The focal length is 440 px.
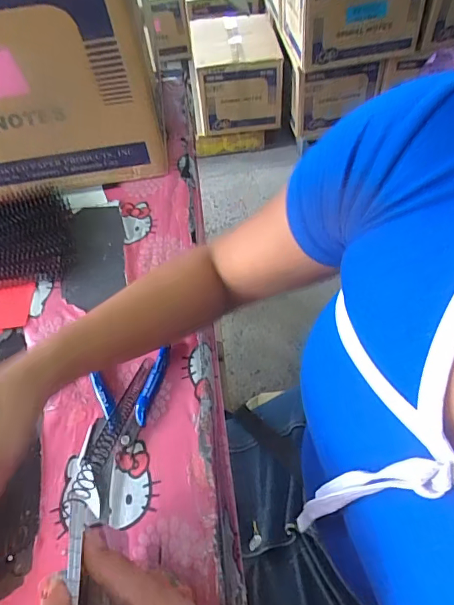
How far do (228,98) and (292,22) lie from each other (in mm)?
352

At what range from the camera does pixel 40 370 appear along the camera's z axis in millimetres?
319

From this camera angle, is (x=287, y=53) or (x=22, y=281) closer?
(x=22, y=281)

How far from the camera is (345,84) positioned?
1.619m

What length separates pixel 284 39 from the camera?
1633 millimetres

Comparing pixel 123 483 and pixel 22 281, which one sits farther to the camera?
pixel 22 281

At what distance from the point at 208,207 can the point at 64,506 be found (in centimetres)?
149.8

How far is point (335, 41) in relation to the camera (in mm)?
1427

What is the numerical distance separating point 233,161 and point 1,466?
181.1 centimetres

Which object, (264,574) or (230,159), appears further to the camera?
(230,159)

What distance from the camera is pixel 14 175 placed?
587 mm

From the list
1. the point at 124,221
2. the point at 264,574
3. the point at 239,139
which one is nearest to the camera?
the point at 264,574

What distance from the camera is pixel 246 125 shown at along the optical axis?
5.904 feet

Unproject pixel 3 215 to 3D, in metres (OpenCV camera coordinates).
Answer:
(-0.288, -0.113, 0.562)

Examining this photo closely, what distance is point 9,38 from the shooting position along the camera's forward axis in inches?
17.35

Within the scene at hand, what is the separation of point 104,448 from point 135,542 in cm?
8.4

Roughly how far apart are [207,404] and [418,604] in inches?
9.46

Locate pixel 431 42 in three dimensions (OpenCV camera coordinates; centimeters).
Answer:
(73.0, -92.9, 150.5)

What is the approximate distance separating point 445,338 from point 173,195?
17.99 inches

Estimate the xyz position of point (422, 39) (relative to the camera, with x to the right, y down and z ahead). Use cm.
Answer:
(68.9, -92.9, 148.8)

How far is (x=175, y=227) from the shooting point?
0.556m

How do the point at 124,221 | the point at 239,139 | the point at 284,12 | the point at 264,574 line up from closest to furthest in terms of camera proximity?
the point at 264,574
the point at 124,221
the point at 284,12
the point at 239,139

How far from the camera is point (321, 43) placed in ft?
4.689
